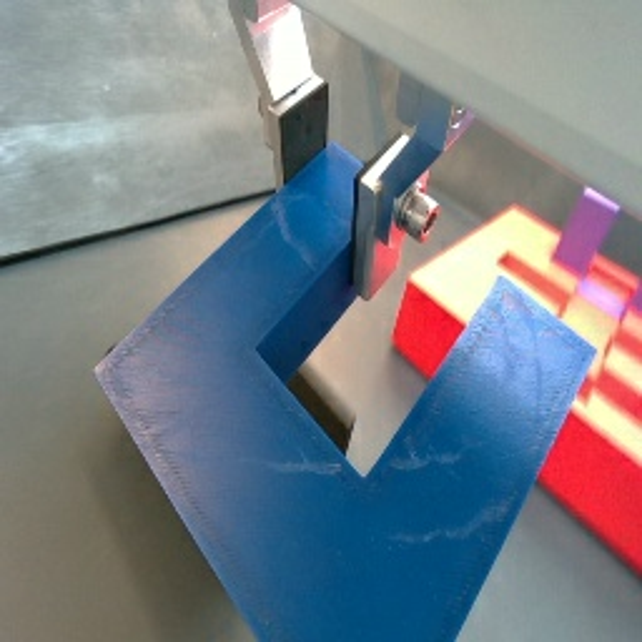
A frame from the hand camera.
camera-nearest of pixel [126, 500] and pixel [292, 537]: Pixel [292, 537].
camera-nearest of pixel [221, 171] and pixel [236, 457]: Pixel [236, 457].
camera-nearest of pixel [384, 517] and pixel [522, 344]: Pixel [384, 517].
